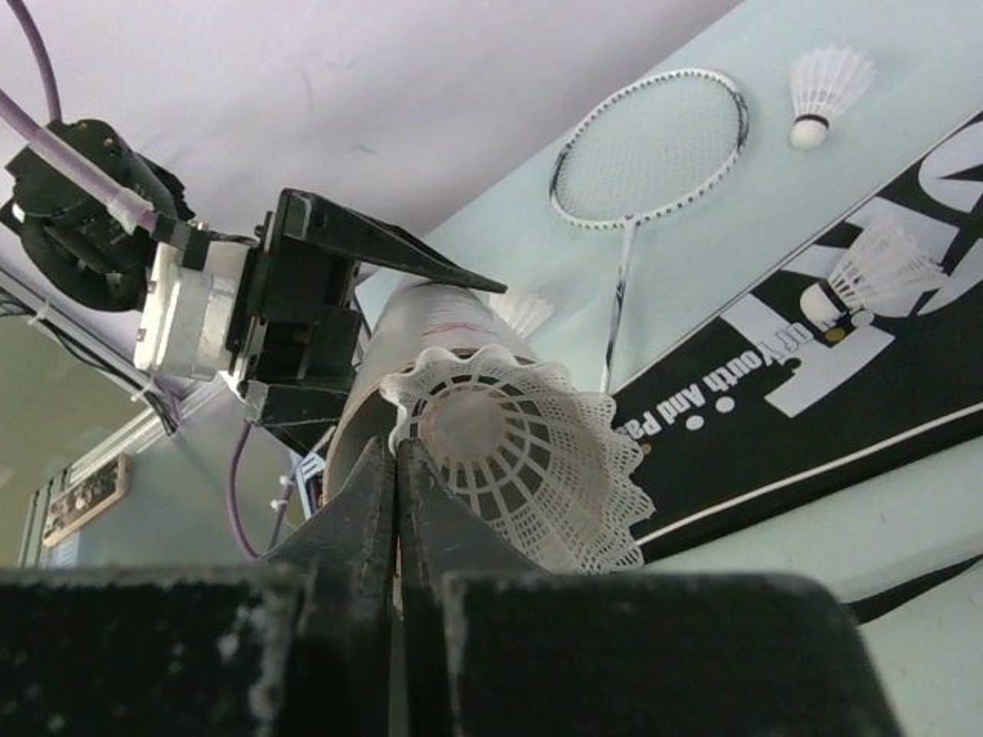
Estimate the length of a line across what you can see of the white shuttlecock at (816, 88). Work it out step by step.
True span ≈ 5.8 cm
Opposite edges: (791, 68), (843, 111)
Apparent span = √((843 - 791)² + (111 - 68)²) = 67 px
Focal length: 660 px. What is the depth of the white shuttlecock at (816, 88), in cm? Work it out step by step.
Depth = focal length × true span / apparent span = 660 × 5.8 / 67 = 57.1 cm
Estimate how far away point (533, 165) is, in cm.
78.0
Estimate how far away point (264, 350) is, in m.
0.330
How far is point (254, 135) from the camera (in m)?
0.745
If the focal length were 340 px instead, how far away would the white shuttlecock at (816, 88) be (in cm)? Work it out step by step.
Depth = focal length × true span / apparent span = 340 × 5.8 / 67 = 29.4 cm
